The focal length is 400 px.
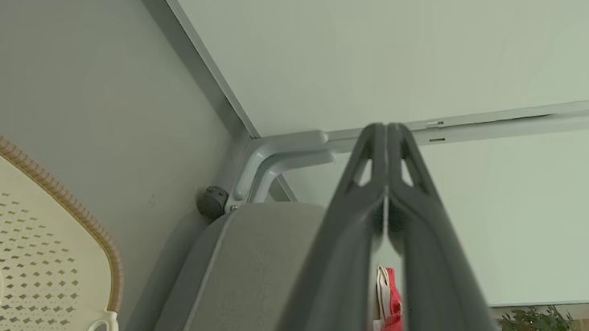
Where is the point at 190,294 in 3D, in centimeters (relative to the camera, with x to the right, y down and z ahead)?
(-15.3, 19.5, 66.8)

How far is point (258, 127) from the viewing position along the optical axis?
0.912 meters

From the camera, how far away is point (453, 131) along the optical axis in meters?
0.809

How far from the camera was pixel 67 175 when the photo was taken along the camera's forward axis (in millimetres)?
593

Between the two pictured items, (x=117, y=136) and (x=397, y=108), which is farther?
(x=397, y=108)

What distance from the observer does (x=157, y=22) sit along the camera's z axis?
2.505 feet

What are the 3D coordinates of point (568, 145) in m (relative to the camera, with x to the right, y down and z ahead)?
(0.596, -0.038, 0.768)

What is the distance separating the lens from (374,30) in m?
0.659

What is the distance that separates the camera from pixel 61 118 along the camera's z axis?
59.1cm

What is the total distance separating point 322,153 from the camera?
0.932 metres

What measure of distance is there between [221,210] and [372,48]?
43.8 cm

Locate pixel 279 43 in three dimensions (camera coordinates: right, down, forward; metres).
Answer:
(-0.027, -0.223, 0.722)

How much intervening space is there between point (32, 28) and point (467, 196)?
3.017ft

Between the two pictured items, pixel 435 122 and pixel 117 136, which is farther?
pixel 435 122

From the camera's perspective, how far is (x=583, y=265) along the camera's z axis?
1.121 meters

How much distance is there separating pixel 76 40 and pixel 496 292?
1.411 m

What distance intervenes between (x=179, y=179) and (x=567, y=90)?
0.763 metres

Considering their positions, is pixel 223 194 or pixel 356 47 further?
pixel 223 194

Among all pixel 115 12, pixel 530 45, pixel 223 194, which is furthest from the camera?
pixel 223 194

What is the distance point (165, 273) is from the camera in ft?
2.488

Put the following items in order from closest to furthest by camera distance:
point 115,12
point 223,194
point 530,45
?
point 530,45, point 115,12, point 223,194

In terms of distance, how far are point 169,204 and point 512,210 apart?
0.821 meters

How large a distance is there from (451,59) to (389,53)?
4.48 inches
